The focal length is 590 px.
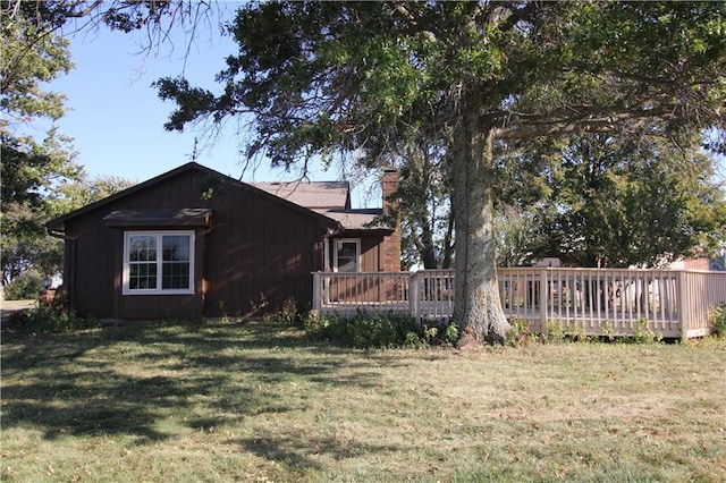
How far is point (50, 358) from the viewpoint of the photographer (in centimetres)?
1079

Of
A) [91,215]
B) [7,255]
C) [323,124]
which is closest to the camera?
[323,124]

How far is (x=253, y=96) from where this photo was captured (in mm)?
10367

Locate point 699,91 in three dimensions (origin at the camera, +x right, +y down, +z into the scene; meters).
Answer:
(5.17, -2.31, 9.11)

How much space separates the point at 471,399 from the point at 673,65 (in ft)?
18.3

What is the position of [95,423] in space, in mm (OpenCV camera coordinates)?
(-3027, 2063, 6719)

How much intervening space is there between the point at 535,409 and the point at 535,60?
5.14m

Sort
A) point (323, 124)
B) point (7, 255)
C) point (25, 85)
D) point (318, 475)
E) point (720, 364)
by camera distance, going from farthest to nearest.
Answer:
point (7, 255), point (25, 85), point (720, 364), point (323, 124), point (318, 475)

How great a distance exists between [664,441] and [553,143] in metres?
13.6

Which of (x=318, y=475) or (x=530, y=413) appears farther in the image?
(x=530, y=413)

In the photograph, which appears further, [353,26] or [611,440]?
[353,26]

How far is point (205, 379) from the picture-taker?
8.79m

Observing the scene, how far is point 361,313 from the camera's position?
1402cm

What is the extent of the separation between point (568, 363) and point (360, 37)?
6.01 metres

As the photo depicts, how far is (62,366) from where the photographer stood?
10031 mm

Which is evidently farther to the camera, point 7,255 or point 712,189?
point 7,255

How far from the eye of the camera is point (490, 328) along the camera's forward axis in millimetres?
11055

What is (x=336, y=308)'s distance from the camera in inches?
582

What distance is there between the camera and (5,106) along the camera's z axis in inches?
839

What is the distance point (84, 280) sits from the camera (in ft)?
54.9

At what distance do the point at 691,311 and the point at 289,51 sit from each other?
9.38 metres

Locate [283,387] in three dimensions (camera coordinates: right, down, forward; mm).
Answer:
(-1103, 2011, 8180)

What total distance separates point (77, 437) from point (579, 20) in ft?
26.5
